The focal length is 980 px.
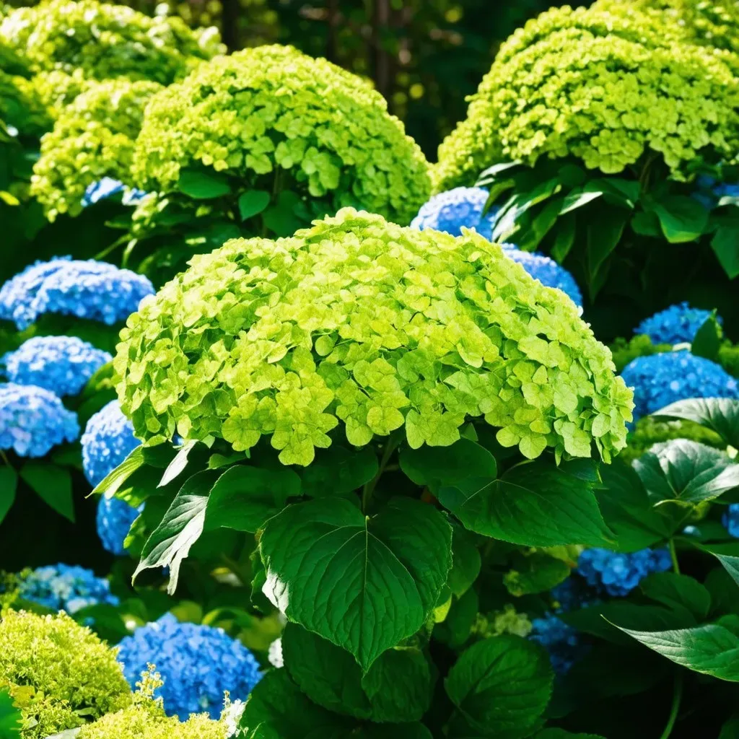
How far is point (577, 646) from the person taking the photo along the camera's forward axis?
250cm

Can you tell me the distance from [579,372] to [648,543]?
711 millimetres

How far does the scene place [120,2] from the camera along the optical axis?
10102 millimetres

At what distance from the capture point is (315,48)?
1044cm

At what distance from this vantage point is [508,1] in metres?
10.8

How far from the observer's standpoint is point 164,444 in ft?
6.72

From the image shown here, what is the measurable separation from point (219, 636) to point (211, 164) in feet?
5.76

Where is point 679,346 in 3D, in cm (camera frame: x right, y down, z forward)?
(104, -8, 329)

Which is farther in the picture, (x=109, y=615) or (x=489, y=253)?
(x=109, y=615)

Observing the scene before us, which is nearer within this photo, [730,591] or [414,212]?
[730,591]

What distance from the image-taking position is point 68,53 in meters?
4.98

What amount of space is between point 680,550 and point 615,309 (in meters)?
1.38

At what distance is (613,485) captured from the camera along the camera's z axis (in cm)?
232

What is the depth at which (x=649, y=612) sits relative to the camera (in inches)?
86.7

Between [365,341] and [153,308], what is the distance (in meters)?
0.48

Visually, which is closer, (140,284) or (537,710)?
(537,710)

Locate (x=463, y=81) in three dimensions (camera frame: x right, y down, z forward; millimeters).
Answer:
(1014, -3096, 10516)

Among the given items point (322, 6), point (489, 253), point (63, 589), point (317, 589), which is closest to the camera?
point (317, 589)

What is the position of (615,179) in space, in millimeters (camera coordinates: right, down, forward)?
(892, -691, 3547)

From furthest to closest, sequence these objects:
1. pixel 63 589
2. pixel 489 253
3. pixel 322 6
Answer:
pixel 322 6
pixel 63 589
pixel 489 253

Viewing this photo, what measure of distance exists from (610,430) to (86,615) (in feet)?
5.11

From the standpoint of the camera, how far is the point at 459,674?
6.84 ft

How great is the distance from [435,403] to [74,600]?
5.10ft
